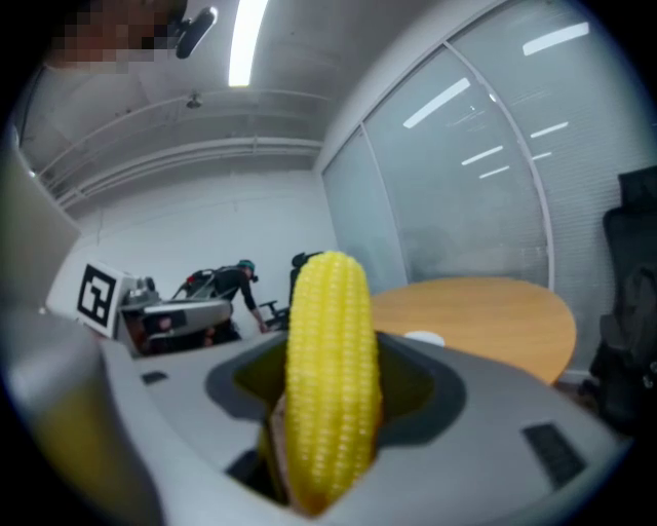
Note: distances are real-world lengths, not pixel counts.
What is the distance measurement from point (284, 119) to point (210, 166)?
4.668ft

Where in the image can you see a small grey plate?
(423, 336)

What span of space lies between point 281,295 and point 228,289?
1003 mm

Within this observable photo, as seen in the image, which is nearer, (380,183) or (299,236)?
(380,183)

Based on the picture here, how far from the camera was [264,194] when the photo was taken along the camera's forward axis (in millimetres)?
2070

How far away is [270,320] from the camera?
1.669 m

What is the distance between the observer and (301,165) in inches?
91.63

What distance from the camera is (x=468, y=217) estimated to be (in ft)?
2.462

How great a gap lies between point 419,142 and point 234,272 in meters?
1.747

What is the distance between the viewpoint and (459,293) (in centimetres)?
65.5

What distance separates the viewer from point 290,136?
2.114 meters

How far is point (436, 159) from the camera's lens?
2.686ft

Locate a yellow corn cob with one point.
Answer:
(330, 380)

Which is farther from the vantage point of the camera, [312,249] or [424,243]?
[312,249]

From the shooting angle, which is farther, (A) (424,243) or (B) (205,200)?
(B) (205,200)

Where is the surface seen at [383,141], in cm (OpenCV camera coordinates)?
(46.8, -105.7, 114.2)

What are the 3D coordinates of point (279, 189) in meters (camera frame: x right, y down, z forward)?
(-0.771, -1.062, 2.157)

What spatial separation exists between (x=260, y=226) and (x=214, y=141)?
4.104 feet

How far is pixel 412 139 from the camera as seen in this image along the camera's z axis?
91.5cm
